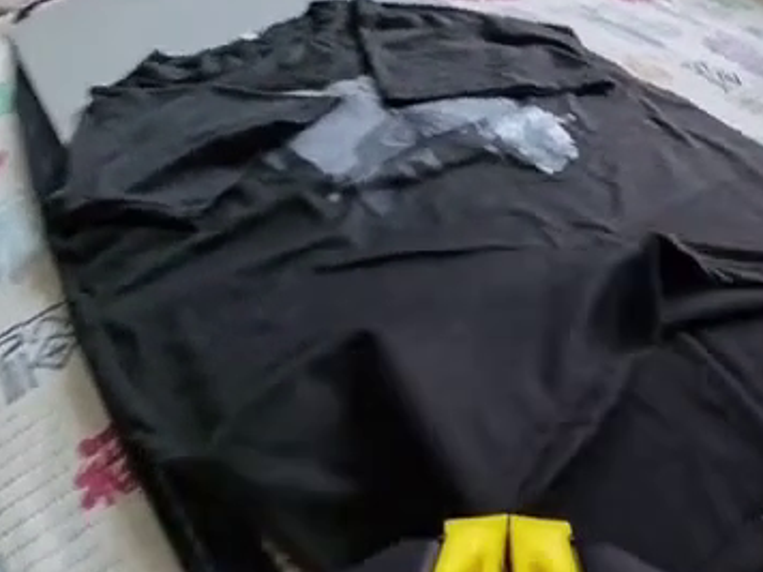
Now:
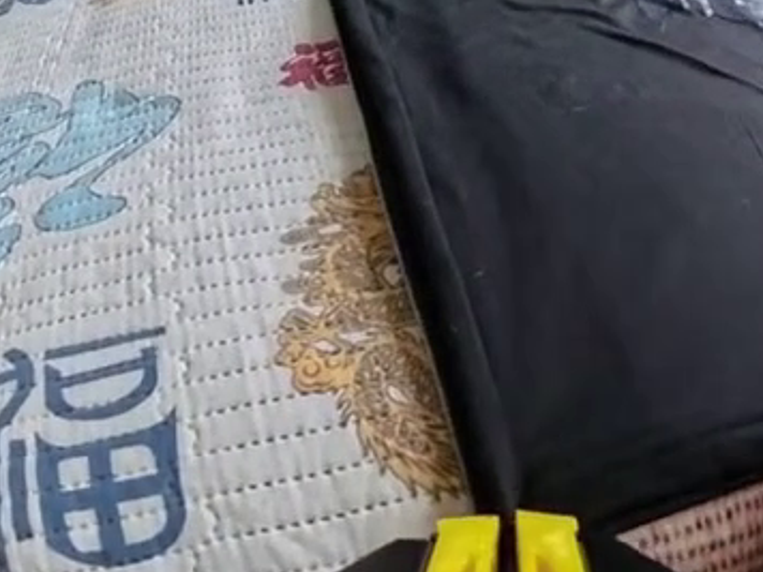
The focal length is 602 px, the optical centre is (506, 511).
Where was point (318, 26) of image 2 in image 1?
[88, 410]
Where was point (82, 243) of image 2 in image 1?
out of view
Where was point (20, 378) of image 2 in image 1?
out of view
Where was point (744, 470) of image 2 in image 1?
out of view
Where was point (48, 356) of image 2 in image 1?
out of view
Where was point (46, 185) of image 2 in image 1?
out of view
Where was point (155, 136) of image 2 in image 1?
out of view
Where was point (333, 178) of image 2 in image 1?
out of view
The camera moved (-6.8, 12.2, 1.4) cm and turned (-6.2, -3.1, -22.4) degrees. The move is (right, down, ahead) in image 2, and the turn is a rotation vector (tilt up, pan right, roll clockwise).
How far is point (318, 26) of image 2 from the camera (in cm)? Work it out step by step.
Same point in image 1: (88, 410)
Lens distortion: too large to triangulate
Depth ≈ 29.5 cm
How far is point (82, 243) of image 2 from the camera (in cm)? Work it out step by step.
Same point in image 1: out of view, so can't triangulate
Depth ≈ 21.6 cm
